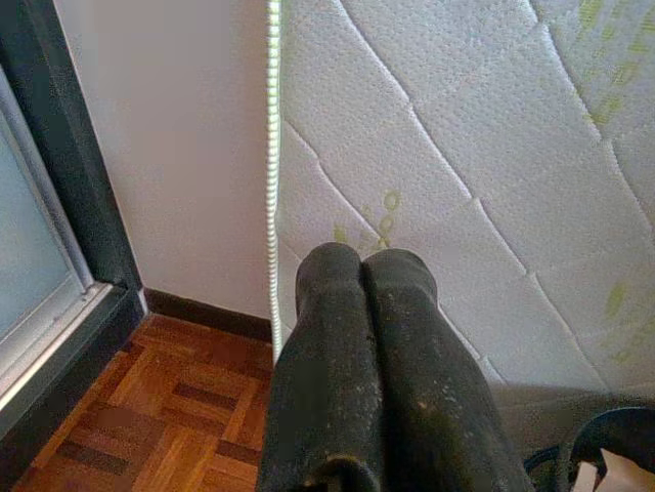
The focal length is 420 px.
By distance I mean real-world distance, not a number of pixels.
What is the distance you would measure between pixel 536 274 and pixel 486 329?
0.330 ft

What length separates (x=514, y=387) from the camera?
0.540m

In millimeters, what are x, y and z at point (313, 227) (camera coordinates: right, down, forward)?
(-18, -21, 450)

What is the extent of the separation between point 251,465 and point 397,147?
59.5 cm

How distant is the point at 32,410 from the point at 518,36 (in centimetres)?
82.3

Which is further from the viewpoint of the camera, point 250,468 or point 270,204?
point 250,468

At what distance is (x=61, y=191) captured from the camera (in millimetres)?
665

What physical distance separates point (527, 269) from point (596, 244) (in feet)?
0.211

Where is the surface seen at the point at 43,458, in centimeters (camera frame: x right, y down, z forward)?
(-47.0, 34.8, 67.4)

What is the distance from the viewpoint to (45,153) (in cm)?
61.5

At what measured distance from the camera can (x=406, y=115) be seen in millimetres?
345

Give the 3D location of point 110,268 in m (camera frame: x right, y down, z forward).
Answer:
(-0.418, 0.041, 0.779)

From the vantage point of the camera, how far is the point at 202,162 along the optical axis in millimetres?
595

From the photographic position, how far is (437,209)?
1.303ft

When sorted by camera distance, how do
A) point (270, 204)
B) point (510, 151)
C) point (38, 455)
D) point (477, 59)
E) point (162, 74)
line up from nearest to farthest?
point (477, 59), point (510, 151), point (270, 204), point (162, 74), point (38, 455)

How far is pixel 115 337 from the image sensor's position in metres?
0.798

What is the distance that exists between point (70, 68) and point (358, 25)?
0.442m

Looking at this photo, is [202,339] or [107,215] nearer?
[107,215]

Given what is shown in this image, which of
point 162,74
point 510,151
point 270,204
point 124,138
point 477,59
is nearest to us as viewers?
point 477,59

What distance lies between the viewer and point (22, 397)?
0.653 meters

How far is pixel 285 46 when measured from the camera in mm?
335

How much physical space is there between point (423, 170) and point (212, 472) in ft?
1.986

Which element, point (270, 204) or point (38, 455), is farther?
point (38, 455)
